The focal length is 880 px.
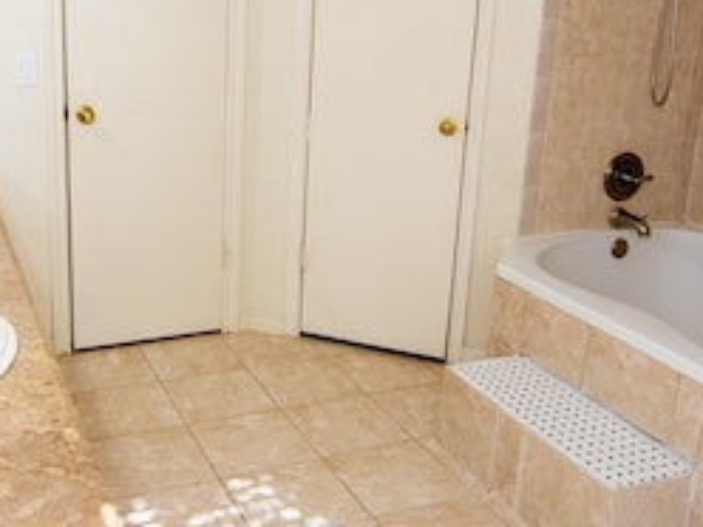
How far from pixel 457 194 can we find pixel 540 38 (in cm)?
60

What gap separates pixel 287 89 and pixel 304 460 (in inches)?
53.1

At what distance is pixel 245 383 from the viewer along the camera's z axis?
312 centimetres

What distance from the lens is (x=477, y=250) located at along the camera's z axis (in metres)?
3.23

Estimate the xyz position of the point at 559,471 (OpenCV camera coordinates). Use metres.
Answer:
(0.52, 0.52, 2.33)

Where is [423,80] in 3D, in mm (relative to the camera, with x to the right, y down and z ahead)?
(249, -650, 3113)

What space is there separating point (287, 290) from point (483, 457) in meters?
1.16

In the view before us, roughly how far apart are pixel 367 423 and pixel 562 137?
3.91ft

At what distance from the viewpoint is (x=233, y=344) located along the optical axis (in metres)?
3.42

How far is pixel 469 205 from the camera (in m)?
3.18

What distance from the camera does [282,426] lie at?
9.42 feet

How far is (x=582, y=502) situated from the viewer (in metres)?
2.26

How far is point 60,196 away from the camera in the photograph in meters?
3.03

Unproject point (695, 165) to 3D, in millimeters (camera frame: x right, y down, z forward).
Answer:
(1289, -378, 3427)

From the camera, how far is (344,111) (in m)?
3.22

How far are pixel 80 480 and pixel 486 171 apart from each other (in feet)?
7.49

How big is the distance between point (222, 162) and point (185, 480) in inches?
49.0

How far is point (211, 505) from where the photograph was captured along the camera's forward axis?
2.43 metres
